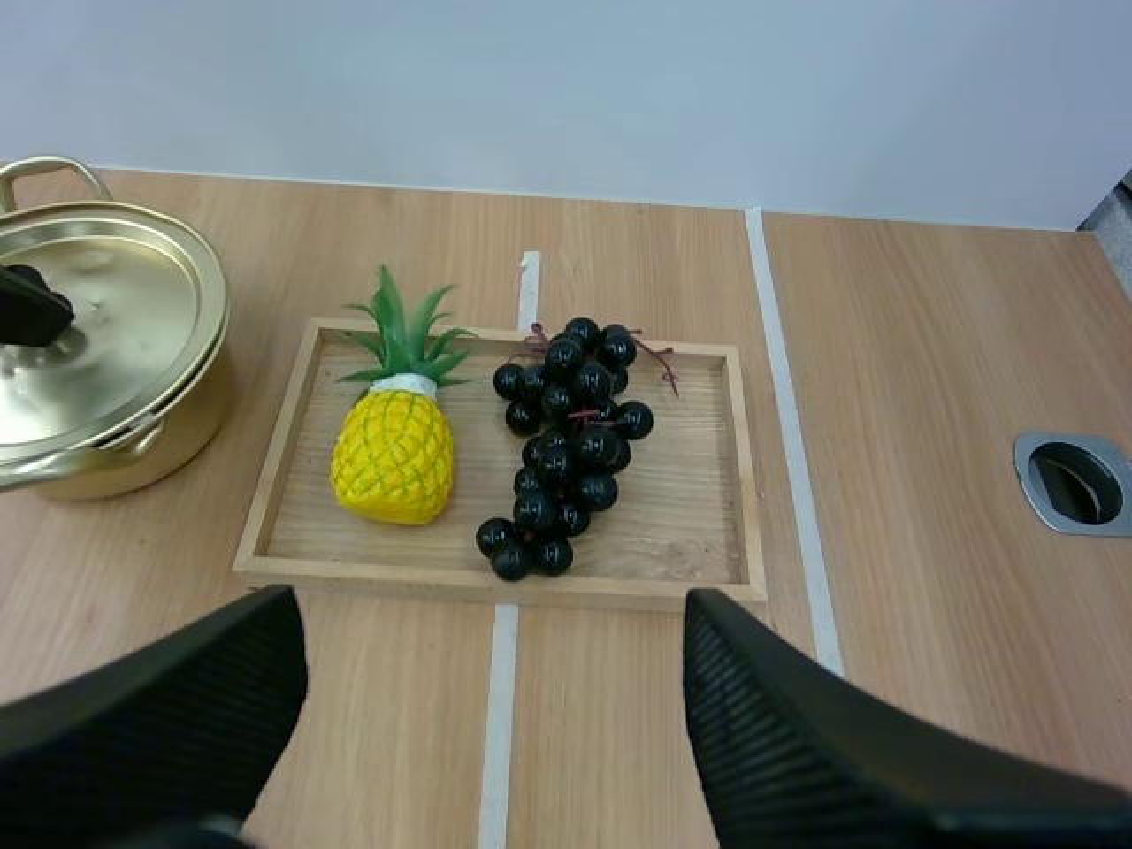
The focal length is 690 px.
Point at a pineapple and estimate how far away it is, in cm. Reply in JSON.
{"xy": [391, 469], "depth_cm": 31.9}
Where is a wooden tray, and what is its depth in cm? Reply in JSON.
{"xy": [681, 529], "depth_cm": 37.1}
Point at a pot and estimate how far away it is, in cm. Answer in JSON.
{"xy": [115, 370], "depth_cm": 32.6}
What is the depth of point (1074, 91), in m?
0.436
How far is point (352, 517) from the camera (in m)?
0.363
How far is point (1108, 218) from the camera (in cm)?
52.0
